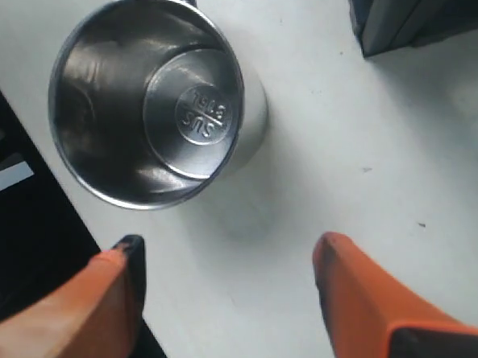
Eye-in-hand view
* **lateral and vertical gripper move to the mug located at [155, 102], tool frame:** left 0.042 meters; up 0.026 meters
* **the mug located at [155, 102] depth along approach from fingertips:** 0.110 meters
